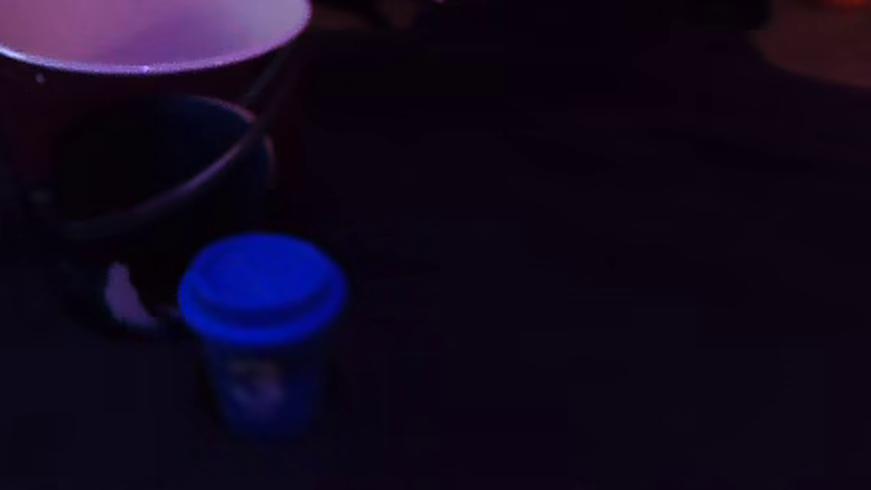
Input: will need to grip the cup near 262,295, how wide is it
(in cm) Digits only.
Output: 2.8
